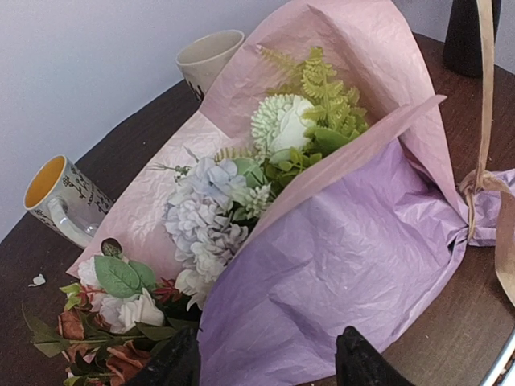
Direction to move the gripper sideways, toward the cream mug at [63, 199]: left.
For horizontal centring in the image, the small pale scrap at [38, 281] has to move to the right.
The answer for where the small pale scrap at [38, 281] is vertically in the image relative to the cream mug at [63, 199] is down.
